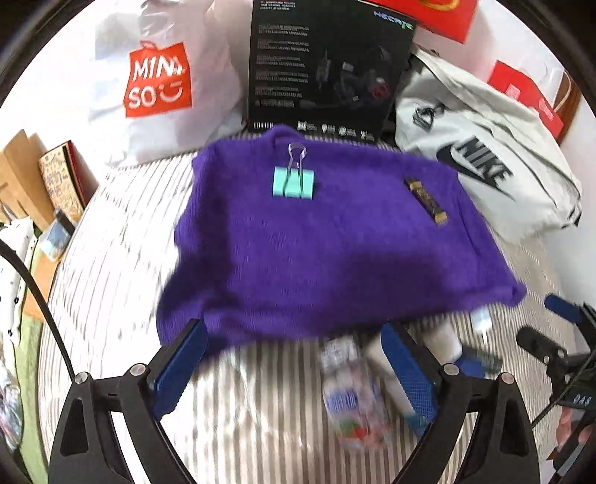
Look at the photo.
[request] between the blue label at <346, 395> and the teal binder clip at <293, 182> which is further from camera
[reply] teal binder clip
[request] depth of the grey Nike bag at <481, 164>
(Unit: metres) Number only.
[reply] 0.227
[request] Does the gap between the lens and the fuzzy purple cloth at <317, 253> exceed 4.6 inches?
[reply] yes
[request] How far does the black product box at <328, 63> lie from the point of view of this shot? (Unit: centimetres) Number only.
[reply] 21.5
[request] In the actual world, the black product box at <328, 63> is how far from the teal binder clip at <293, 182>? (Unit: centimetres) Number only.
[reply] 18.0
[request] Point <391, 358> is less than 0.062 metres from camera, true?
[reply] no
